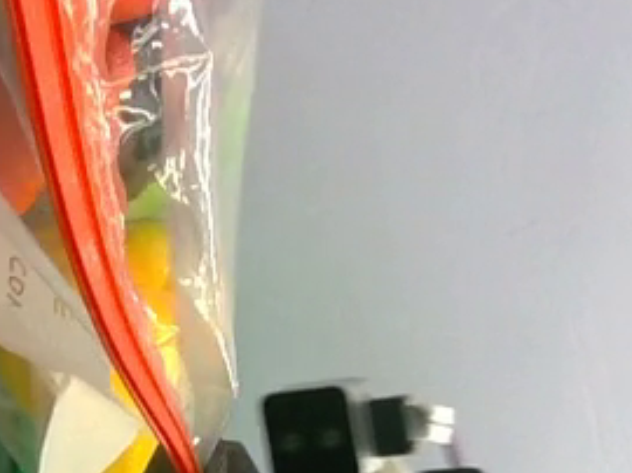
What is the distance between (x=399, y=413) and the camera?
0.362 meters

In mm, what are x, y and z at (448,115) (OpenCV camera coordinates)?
(86, -78, 635)

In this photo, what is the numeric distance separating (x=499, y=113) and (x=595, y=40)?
0.242 ft

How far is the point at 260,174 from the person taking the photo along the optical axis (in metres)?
0.641

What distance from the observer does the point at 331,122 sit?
63.6cm

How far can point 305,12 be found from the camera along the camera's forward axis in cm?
62.6

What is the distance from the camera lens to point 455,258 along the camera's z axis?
64.8 centimetres

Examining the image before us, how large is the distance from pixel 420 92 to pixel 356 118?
44 millimetres

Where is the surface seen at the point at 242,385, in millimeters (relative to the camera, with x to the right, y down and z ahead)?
(-54, 109, 663)

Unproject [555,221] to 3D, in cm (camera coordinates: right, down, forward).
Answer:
(16.0, -0.9, 64.4)

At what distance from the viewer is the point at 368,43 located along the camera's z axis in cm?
62.9

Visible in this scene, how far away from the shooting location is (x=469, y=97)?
633mm

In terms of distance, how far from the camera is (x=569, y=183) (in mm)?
641

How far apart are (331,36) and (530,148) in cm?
15.2

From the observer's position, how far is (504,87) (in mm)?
632

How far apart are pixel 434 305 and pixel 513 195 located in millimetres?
91
